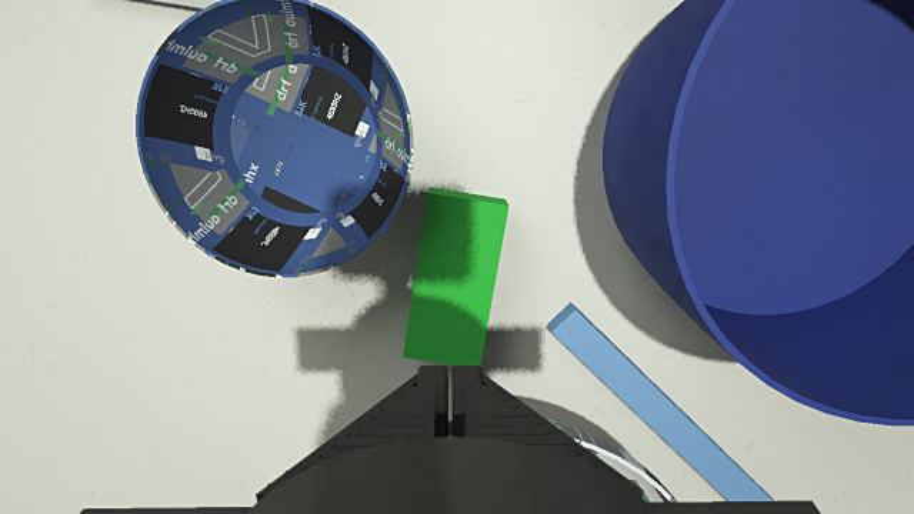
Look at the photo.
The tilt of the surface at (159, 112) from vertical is 21°.
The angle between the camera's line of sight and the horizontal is 77°.
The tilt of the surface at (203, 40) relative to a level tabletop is 67°.
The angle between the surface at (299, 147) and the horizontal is 0°.
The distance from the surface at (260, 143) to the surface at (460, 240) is 99 millimeters.
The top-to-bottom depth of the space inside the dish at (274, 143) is 39 millimeters.
